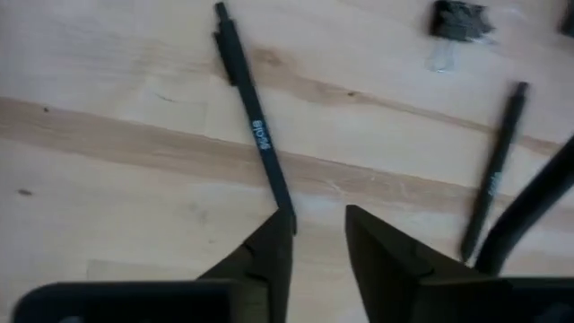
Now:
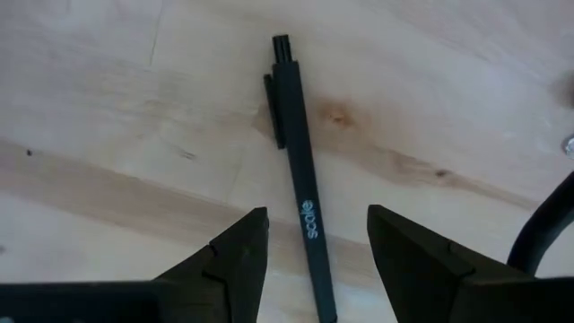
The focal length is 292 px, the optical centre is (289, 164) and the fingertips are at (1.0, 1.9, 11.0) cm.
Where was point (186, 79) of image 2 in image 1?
[159, 42]
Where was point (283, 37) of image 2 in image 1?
[220, 3]
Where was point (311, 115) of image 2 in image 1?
[250, 59]
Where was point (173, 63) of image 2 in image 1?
[149, 31]
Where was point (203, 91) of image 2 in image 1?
[172, 49]
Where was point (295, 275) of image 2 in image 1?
[259, 188]
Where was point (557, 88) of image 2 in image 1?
[415, 24]
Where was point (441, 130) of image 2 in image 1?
[344, 61]
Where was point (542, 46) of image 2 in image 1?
out of view
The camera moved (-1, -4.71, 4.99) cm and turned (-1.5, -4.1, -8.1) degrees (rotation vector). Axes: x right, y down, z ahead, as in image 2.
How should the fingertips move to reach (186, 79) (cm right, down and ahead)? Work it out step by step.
Same point in image 1: (159, 42)
Lens distortion: small
Without the rotation = (159, 42) rotated by (1.5, 4.1, 8.1) degrees = (200, 21)
Disparity in y = 21 - 79 = -58 px
Pixels from centre = 21 - 164 = -143 px
Depth = (focal length · move down - pixels from centre · move ahead) / disparity = (292 · (-4.71) - (-143) · 4.99) / (-58) = (-1375.32 - (-713.57)) / (-58) = -661.75 / (-58) = 11.4 cm
Right of the camera = (x - centre x) · depth / focal length = (186 - 289) · 11.4 / 292 = -4.0 cm
Down from the camera = (y - centre y) · depth / focal length = (79 - 164) · 11.4 / 292 = -3.3 cm
Offset = (right, down, depth) - fingertips = (-4.0, -3.3, 11.4) - (1.0, 1.9, 11.0) = (-5.0, -5.2, 0.4) cm
Between the fingers? no
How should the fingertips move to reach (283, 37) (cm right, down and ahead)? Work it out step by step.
Same point in image 1: (220, 3)
Lens distortion: small
Without the rotation = (220, 3) rotated by (1.5, 4.1, 8.1) degrees = (265, -12)
Disparity in y = -12 - 37 = -49 px
Pixels from centre = -12 - 164 = -176 px
Depth = (focal length · move down - pixels from centre · move ahead) / disparity = (292 · (-4.71) - (-176) · 4.99) / (-49) = (-1375.32 - (-878.24)) / (-49) = -497.08 / (-49) = 10.1 cm
Right of the camera = (x - centre x) · depth / focal length = (283 - 289) · 10.1 / 292 = -0.2 cm
Down from the camera = (y - centre y) · depth / focal length = (37 - 164) · 10.1 / 292 = -4.4 cm
Offset = (right, down, depth) - fingertips = (-0.2, -4.4, 10.1) - (1.0, 1.9, 11.0) = (-1.2, -6.3, -0.9) cm
Between the fingers? no
